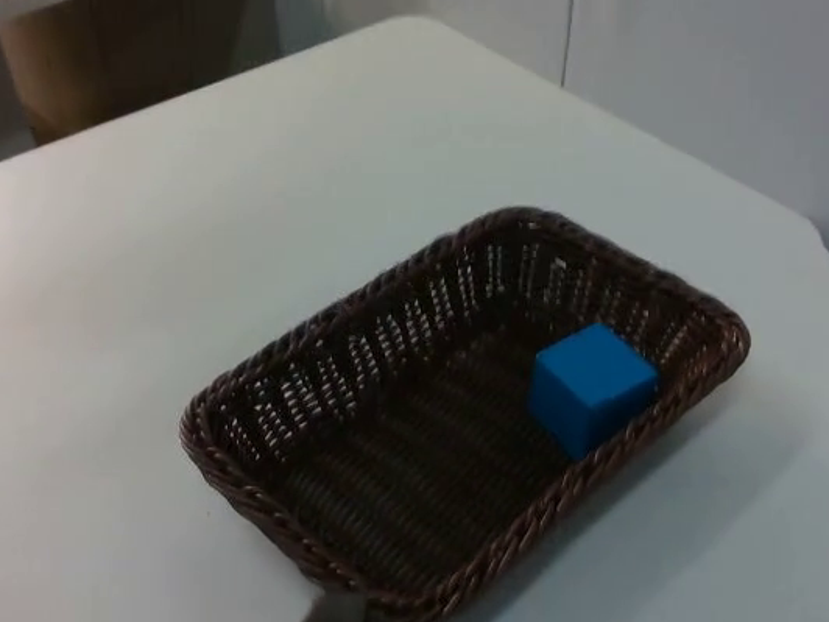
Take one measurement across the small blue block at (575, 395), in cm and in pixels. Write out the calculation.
Actual size ≈ 6.6 cm
Edge pixels: (544, 424), (629, 347)
Apparent size = √((629 − 544)² + (424 − 347)²) = 115 px
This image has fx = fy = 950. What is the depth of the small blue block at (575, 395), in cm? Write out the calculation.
Depth = focal length × actual size ÷ apparent size = 950 × 6.6 ÷ 115 = 54.5 cm
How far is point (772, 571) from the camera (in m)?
0.513
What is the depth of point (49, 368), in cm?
62.5
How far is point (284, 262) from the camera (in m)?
0.700
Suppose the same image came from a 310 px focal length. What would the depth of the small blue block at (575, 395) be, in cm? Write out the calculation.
Depth = focal length × actual size ÷ apparent size = 310 × 6.6 ÷ 115 = 17.8 cm
